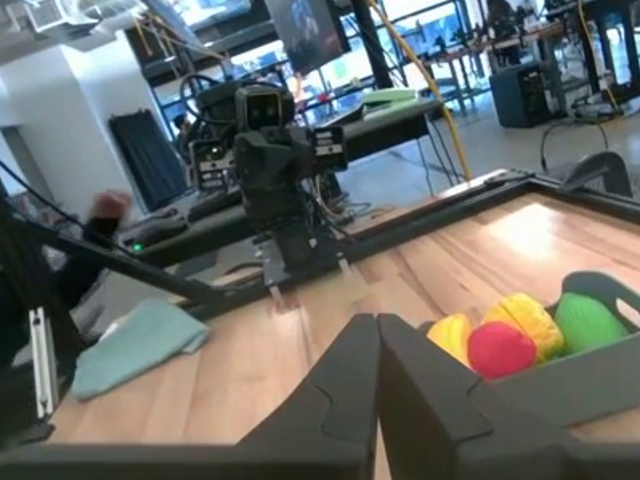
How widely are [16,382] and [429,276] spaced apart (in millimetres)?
591

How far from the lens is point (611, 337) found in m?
0.345

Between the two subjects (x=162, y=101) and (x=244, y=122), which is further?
(x=162, y=101)

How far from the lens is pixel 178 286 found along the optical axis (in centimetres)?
76.4

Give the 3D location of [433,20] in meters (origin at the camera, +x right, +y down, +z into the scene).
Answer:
(1.068, -2.059, 4.830)

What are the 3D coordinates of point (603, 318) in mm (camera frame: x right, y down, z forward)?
(199, 55, 356)

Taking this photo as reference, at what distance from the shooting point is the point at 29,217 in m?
0.727

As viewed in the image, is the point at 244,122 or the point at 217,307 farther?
the point at 217,307

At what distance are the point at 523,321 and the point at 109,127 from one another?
18.682ft

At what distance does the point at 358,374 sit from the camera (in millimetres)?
75

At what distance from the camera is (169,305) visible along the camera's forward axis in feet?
2.478

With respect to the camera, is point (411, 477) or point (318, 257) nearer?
point (411, 477)

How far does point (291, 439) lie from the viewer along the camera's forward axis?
57 millimetres

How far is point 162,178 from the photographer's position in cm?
535.4

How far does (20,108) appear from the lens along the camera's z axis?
527.9 cm

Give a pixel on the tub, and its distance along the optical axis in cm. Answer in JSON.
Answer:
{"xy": [613, 370], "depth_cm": 31.8}

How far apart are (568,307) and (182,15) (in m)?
5.420

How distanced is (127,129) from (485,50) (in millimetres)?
3519
